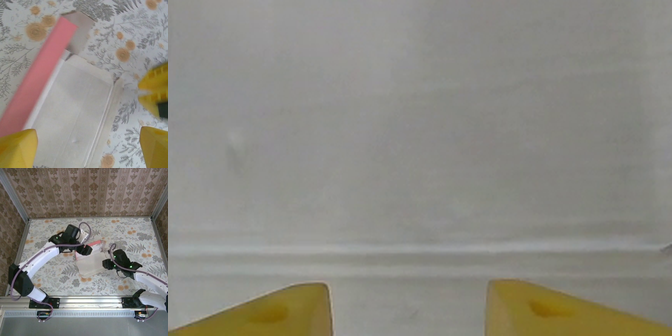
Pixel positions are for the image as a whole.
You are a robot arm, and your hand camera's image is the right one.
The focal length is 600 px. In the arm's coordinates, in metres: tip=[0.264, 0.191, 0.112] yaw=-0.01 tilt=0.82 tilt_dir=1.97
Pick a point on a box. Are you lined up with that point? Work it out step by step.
Box: pixel (428, 81)
Spot straight below the gripper: (535, 287)
Offset right in the image ≈ -0.032 m
Offset up in the image ≈ 0.068 m
Image right, in the arm's axes = (cos(yaw), sin(yaw)) = (cos(-0.01), sin(-0.01)) = (1.000, -0.010)
Image up, in the arm's axes = (-sin(yaw), cos(yaw)) = (0.010, 1.000)
Move = offset right × image right + offset up × image up = -0.032 × (1.000, -0.010) + 0.068 × (0.010, 1.000) = (-0.031, 0.068) m
Goal = tip + move = (0.264, 0.191) + (-0.031, 0.068) = (0.233, 0.259) m
Distance to move = √((-0.031)² + 0.068²) = 0.075 m
Lined up (within 0.02 m)? 0.075 ≥ 0.02, so no
